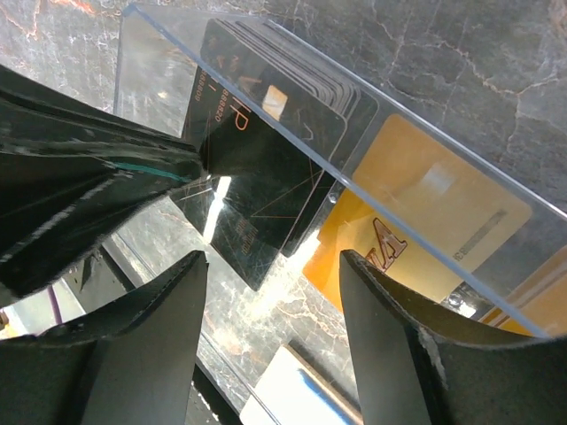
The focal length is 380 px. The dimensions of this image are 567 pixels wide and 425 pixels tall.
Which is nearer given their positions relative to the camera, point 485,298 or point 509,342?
point 509,342

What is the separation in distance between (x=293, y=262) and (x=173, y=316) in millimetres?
100

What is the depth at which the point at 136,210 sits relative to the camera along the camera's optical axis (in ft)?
0.474

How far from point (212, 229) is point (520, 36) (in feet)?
0.421

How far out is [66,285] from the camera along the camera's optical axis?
0.443m

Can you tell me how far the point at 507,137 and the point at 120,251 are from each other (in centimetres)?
30.2

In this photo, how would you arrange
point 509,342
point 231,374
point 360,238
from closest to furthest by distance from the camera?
point 509,342 < point 360,238 < point 231,374

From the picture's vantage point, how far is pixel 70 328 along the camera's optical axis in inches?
2.87

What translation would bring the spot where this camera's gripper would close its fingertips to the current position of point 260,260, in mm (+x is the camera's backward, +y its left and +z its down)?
(-6, 5, 2)

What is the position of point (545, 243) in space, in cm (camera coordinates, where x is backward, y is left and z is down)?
(-11.8, -8.0, 0.9)

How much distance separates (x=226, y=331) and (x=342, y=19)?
0.198 m

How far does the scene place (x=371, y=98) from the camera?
0.137 metres

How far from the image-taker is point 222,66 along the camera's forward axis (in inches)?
5.05

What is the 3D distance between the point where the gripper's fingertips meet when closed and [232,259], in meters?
0.025

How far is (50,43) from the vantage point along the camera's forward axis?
0.293 meters

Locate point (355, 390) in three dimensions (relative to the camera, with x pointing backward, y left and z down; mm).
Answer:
(-192, -36, 89)

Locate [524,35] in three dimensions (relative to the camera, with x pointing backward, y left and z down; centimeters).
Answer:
(-10.6, -6.6, -4.9)

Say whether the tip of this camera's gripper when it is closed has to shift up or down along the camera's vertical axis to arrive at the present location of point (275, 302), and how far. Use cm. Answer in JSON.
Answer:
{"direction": "down", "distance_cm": 3.2}

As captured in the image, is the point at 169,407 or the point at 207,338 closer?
the point at 169,407

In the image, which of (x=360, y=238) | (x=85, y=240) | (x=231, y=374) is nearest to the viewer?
(x=85, y=240)

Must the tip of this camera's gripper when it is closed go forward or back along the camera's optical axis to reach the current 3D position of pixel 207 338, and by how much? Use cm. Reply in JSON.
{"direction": "forward", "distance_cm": 12.3}

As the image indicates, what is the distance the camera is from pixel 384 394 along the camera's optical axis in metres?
0.091

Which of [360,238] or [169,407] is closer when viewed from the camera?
[169,407]

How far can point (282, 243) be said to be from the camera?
0.146 metres

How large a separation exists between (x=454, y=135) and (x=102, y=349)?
0.117 m

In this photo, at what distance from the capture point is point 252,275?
0.161 metres

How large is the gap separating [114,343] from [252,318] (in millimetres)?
171
